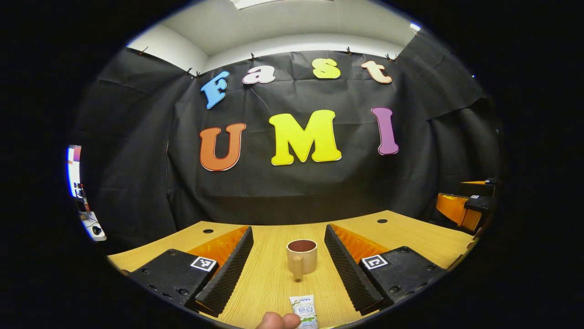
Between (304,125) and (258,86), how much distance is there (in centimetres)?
38.7

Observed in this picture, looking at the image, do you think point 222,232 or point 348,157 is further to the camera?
point 348,157

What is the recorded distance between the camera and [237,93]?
0.715 m

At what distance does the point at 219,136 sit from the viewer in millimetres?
700

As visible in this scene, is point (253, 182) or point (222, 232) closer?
point (222, 232)

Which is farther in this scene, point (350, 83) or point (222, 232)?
point (350, 83)

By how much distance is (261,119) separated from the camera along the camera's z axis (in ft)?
2.266

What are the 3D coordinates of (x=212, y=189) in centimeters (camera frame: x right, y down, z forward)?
(-40.3, 12.6, 66.7)

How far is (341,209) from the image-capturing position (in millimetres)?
674

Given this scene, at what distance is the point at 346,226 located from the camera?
1.798ft

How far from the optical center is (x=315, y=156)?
0.677 meters

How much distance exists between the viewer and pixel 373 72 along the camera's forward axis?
66.6cm

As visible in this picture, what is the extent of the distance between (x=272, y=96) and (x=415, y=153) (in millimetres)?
904

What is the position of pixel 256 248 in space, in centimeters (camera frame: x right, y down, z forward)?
(-11.6, 30.6, 41.1)

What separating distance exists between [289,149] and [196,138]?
0.544 meters

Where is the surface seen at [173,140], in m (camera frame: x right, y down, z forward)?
(-0.672, -0.174, 0.624)

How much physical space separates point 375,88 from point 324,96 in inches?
14.95

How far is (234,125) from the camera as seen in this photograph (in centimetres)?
70.0

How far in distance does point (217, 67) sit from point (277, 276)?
1362 millimetres

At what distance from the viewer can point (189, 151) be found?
26.04 inches

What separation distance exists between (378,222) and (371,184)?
0.229m
